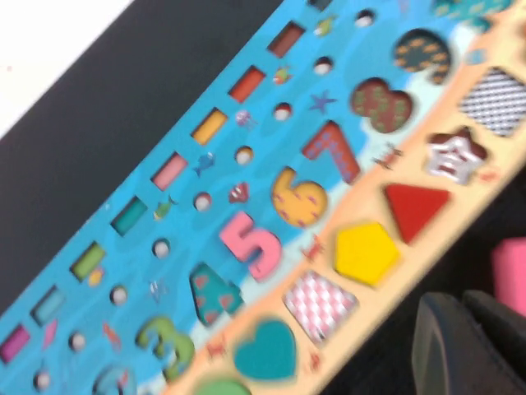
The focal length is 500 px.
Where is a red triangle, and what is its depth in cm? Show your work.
Pixel: (415, 208)
Endpoints: (393, 183), (430, 220)
Size in pixels = √((430 − 393)² + (220 − 183)²) = 52 px
True size ≈ 2.9 cm
Depth = focal length × true size ÷ size in pixels = 500 × 2.9 ÷ 52 = 27.9 cm
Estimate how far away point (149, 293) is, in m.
0.30
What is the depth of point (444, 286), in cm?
26.3
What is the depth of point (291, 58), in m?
0.33
